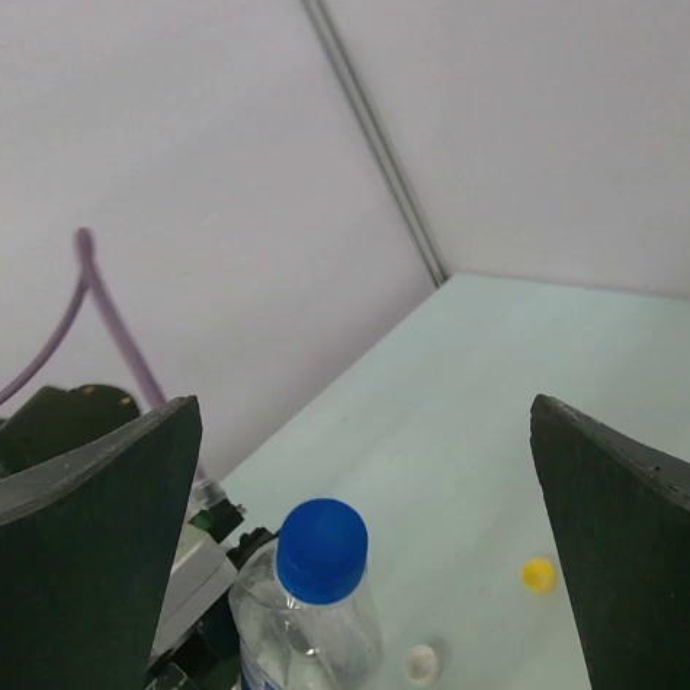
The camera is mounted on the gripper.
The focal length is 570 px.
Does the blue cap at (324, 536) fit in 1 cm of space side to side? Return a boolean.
False
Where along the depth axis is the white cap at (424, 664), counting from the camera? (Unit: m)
The camera is 0.502 m from the white cap at (424, 664).
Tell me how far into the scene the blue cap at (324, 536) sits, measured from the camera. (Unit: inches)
The camera is 7.0 in from the blue cap at (324, 536).
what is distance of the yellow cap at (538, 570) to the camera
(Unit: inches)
The yellow cap at (538, 570) sits about 20.4 in away.
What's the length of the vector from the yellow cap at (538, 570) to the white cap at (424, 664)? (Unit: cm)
About 13.2 cm.
